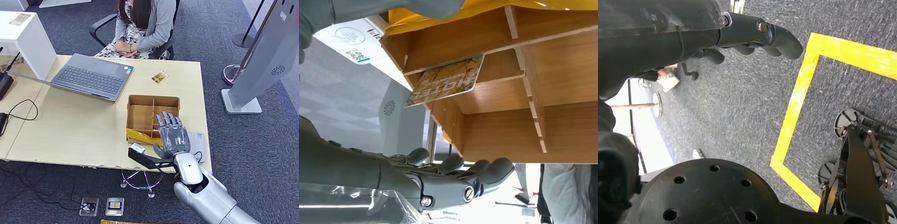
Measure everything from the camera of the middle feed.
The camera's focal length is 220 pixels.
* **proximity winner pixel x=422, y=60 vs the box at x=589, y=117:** Pixel x=422, y=60.
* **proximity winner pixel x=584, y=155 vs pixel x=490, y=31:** Pixel x=490, y=31.
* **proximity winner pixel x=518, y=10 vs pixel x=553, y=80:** Pixel x=518, y=10.
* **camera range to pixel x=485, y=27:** 16.6 centimeters.
